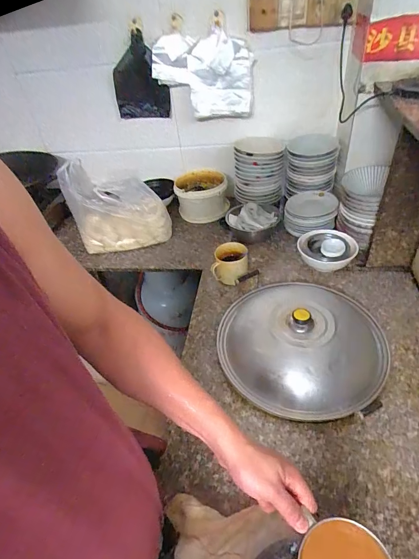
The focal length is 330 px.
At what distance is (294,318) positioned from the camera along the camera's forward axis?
74.9 centimetres

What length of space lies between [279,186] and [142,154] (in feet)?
2.055

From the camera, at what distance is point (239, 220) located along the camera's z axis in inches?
45.81

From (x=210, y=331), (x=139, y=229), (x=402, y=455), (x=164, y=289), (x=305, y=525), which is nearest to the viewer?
(x=305, y=525)

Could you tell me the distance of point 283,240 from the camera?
1.147m

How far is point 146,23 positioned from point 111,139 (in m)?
0.445

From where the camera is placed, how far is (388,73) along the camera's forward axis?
937 mm

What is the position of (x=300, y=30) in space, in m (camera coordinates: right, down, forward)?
(0.302, -0.828, 1.089)

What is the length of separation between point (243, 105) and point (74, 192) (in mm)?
657

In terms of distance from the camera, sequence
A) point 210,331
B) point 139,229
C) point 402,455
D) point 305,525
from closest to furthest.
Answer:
1. point 305,525
2. point 402,455
3. point 210,331
4. point 139,229

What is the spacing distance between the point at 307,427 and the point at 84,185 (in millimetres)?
993

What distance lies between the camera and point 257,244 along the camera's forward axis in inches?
46.00

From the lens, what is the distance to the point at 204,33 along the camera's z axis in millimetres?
1087

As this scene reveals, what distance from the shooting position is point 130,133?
1.380m

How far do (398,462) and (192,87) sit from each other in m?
1.221

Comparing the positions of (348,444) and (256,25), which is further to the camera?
(256,25)

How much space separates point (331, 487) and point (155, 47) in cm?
136.2

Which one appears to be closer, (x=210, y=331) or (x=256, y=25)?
(x=210, y=331)

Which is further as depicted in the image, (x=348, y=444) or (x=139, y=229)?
(x=139, y=229)

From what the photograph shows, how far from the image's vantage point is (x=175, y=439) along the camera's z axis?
0.678 meters

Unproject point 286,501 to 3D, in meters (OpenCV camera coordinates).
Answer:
(0.092, 0.266, 0.393)

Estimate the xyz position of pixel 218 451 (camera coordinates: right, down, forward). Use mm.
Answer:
(12, 222, 423)

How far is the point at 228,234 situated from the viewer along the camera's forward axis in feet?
4.128
